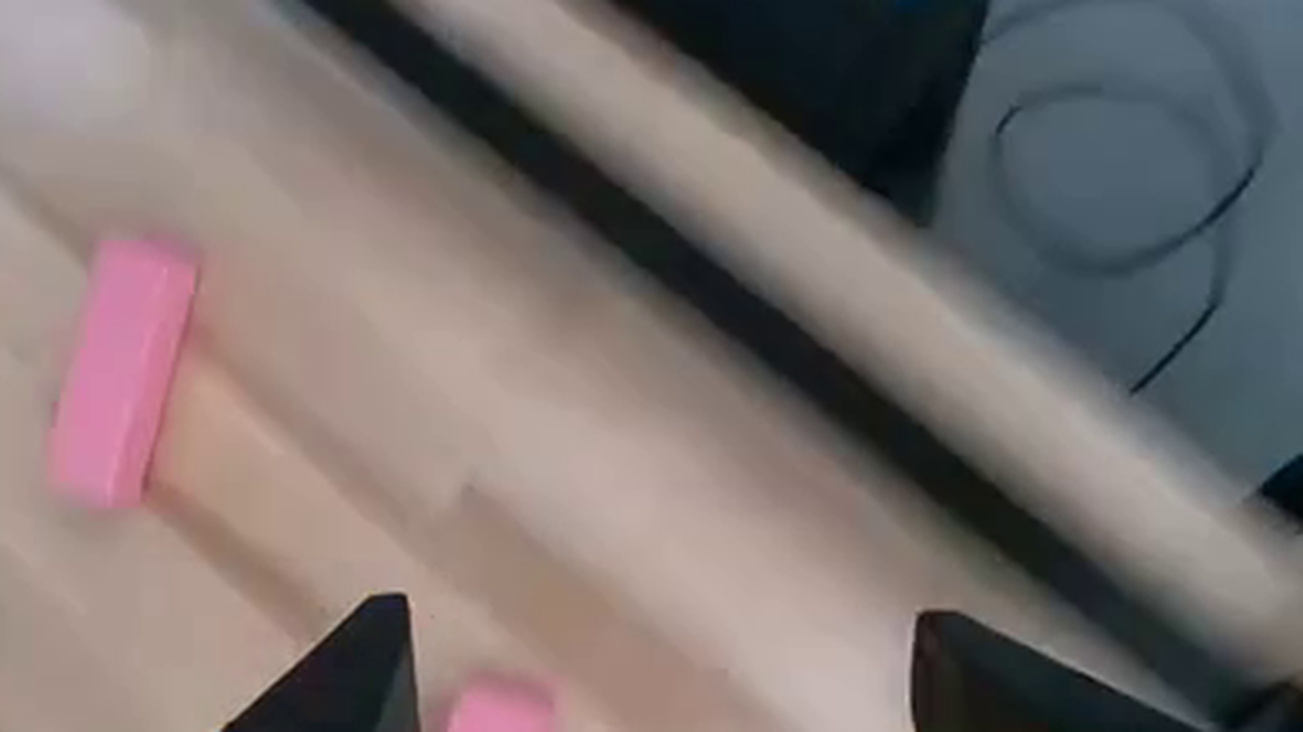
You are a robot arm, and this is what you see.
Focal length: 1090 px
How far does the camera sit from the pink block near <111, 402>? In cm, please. Approximately 30.2 cm.
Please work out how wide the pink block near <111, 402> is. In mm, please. Approximately 28 mm.
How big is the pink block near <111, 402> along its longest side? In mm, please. Approximately 76 mm.
